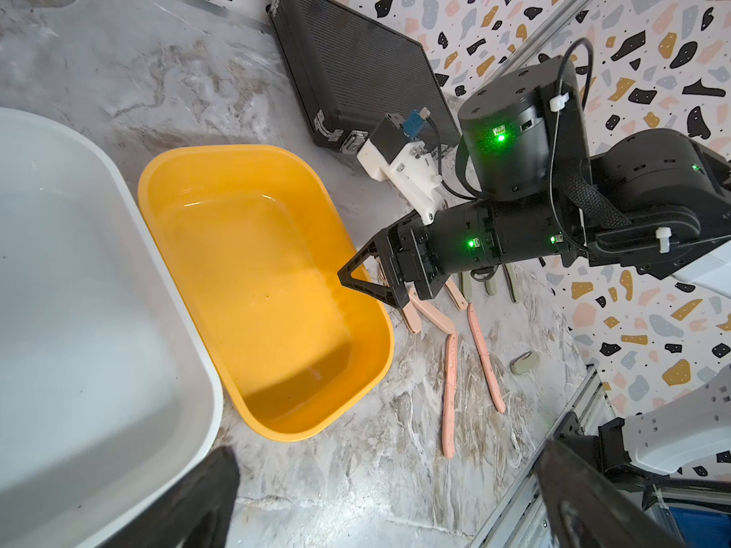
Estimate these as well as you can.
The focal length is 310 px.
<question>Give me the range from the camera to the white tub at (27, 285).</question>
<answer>23.8 cm</answer>
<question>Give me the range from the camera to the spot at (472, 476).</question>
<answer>40.1 cm</answer>
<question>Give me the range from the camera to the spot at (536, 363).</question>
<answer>56.7 cm</answer>
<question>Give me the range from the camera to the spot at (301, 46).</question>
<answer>41.1 cm</answer>
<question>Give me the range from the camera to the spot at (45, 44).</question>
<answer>29.6 cm</answer>
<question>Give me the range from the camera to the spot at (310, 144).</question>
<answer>43.4 cm</answer>
